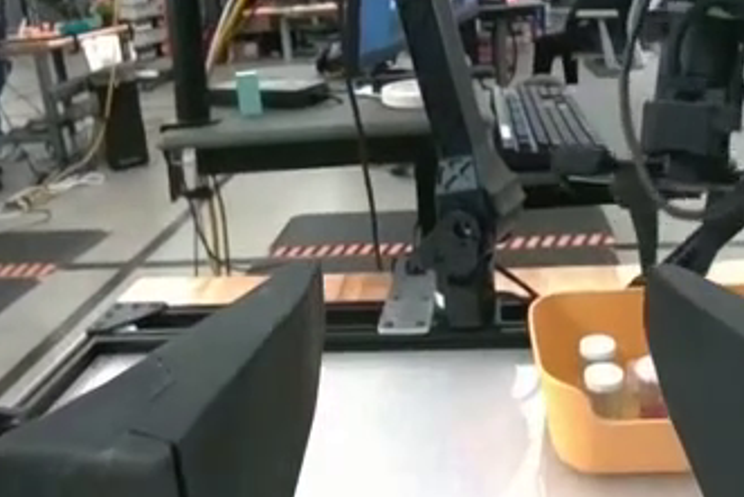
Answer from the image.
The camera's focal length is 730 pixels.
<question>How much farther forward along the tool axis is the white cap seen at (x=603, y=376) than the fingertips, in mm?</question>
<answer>333 millimetres</answer>
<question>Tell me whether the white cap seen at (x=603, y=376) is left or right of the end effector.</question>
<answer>Right</answer>
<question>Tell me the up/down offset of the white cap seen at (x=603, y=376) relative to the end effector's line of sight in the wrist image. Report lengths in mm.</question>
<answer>257 millimetres down</answer>
